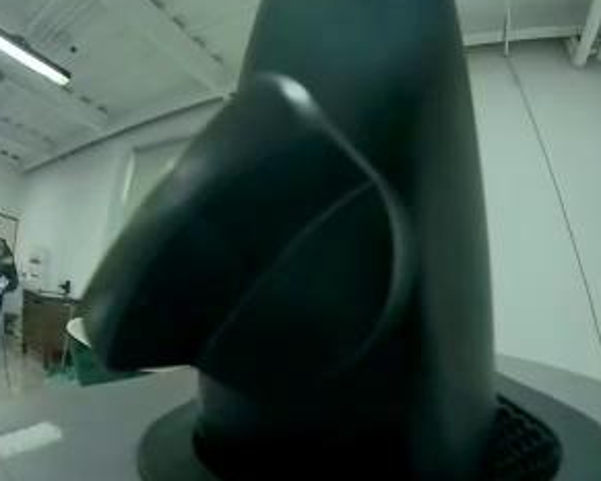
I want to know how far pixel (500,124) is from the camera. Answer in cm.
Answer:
151.8
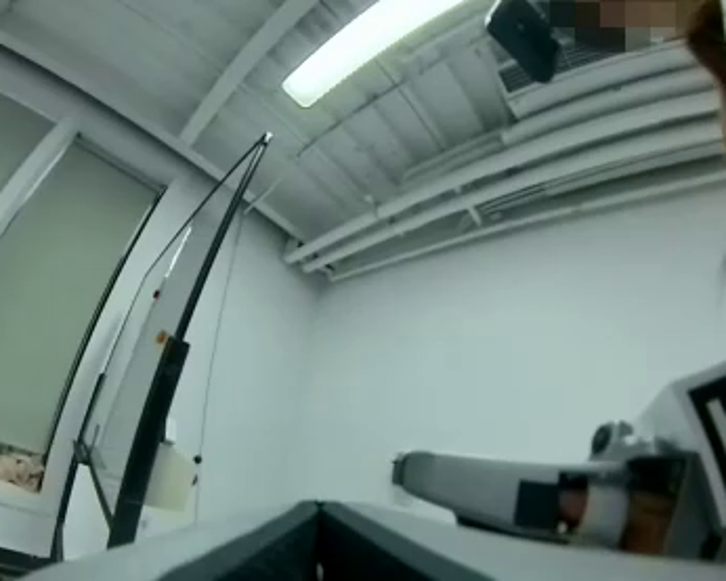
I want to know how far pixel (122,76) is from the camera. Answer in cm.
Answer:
152.7
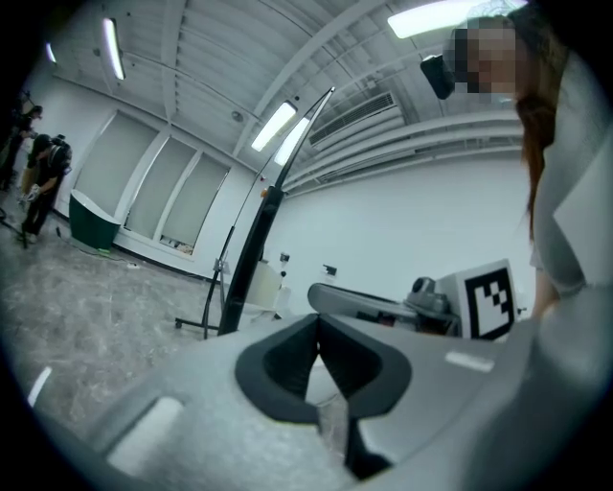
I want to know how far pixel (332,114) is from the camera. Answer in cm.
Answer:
143.6
